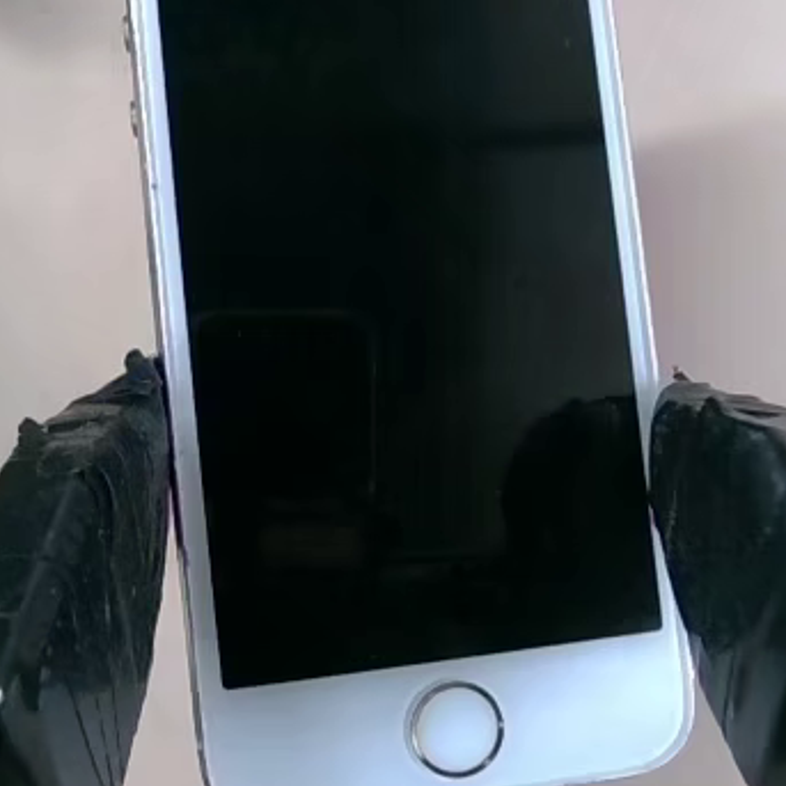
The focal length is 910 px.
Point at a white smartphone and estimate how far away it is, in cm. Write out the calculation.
Location: (409, 354)
Opposite edges: (160, 316), (643, 266)
Size in the image = sqrt((643 - 160)^2 + (316 - 266)^2) = 486 px
Real size ≈ 5.5 cm
Depth = focal length * real size / size in the image = 910 * 5.5 / 486 = 10.3 cm
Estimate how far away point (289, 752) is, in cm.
9.4
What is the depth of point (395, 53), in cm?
10.5
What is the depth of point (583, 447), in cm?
9.9
